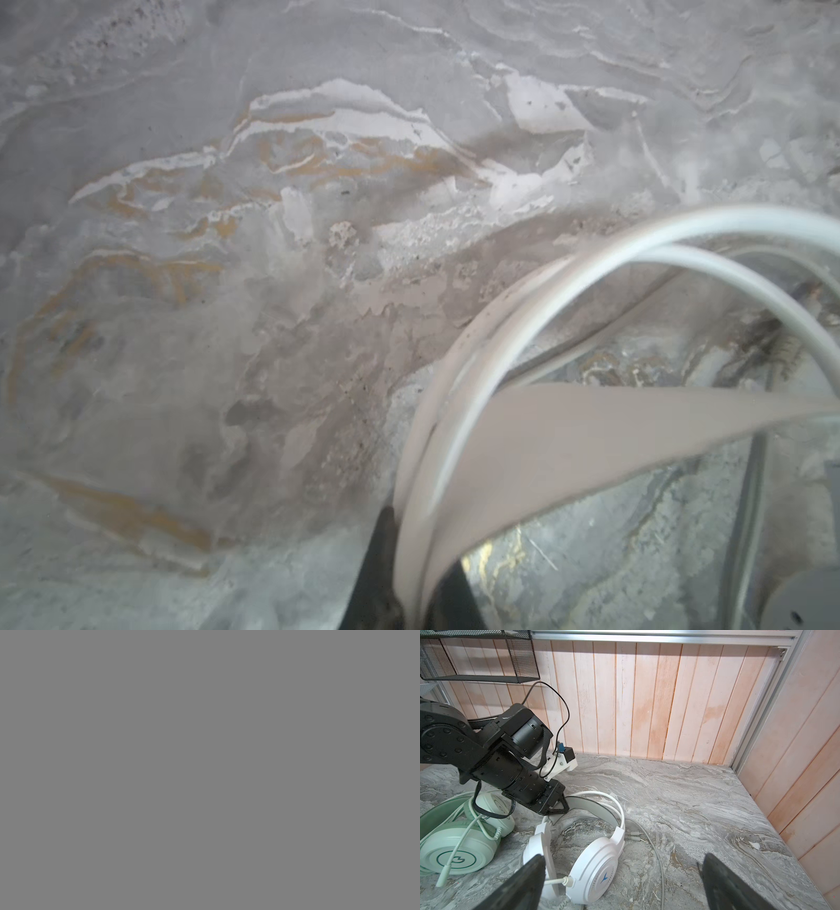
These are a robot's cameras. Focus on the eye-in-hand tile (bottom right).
How much reach is still needed along the approach axis to get level with the white headset at (x=596, y=868)?
a: 145 mm
b: 26 mm
c: 82 mm
d: 46 mm

c

What lateral and vertical jog brings the TCP onto the line toward the white headset at (x=596, y=868)?
a: left 35 mm / down 129 mm
b: right 35 mm / down 129 mm
c: right 35 mm / up 129 mm
d: left 35 mm / up 129 mm

a

